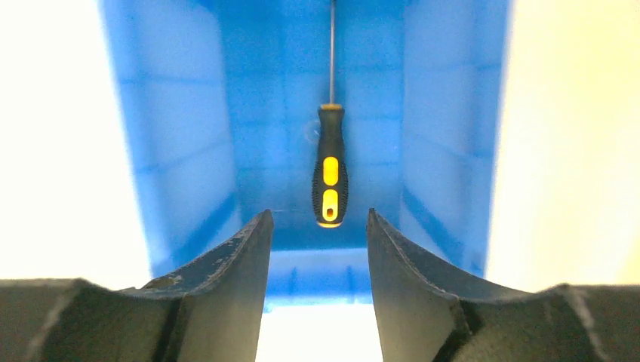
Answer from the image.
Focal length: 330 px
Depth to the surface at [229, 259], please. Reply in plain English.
That's 3.5 in.
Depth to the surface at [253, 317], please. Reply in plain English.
That's 4.1 in.
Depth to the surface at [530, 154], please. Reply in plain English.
That's 9.2 in.
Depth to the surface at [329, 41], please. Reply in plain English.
That's 8.2 in.
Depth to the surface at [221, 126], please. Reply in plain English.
That's 8.2 in.
